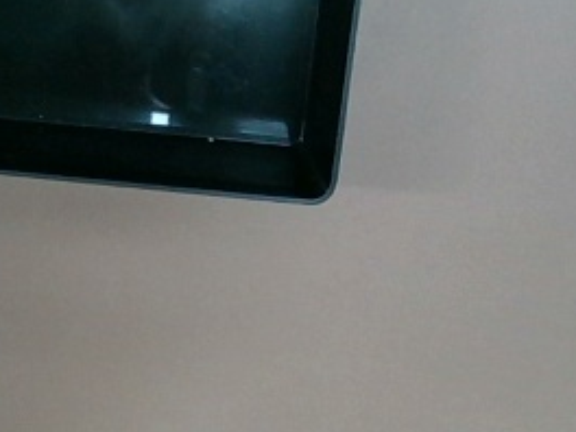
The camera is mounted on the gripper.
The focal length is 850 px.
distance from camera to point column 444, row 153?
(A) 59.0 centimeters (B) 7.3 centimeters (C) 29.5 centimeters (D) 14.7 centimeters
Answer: A
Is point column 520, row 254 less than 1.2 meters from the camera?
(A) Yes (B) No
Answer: A
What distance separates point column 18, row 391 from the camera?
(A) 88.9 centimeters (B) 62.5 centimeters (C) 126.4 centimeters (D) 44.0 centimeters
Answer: B
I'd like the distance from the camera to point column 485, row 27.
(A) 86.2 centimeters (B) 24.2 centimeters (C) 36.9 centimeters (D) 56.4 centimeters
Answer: D
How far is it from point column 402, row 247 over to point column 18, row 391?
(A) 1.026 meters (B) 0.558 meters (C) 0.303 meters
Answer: C
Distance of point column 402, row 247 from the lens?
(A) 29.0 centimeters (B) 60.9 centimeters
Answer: B
